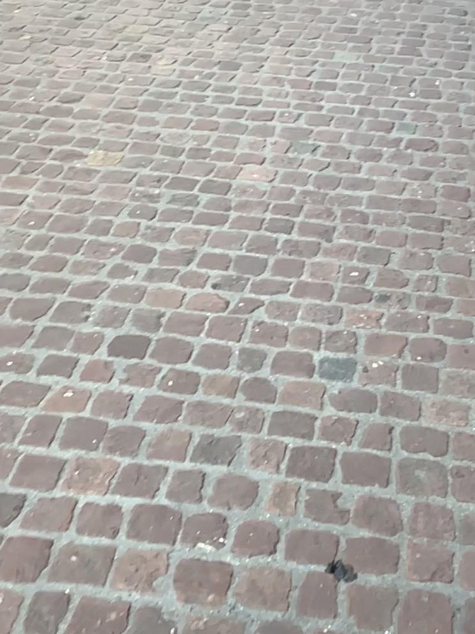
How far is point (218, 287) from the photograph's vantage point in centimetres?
260

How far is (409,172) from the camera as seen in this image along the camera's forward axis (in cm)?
310

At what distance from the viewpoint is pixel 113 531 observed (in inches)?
76.1

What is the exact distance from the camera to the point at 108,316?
2497 mm

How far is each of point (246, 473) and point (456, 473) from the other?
0.42m

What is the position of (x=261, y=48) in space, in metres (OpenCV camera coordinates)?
(0.09, -1.06, 3.97)

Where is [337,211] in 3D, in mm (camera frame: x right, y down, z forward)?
(291, -306, 2914)

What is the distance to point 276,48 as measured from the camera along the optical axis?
156 inches

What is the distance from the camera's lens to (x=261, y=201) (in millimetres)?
2961

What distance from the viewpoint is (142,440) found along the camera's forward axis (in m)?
2.13

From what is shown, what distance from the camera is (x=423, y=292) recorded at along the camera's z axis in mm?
2558

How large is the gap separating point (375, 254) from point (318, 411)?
0.67m

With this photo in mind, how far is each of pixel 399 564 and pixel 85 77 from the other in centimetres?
245

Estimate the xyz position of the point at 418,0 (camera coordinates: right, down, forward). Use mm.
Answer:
(811, -1412, 4448)

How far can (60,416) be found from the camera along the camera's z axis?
220 cm
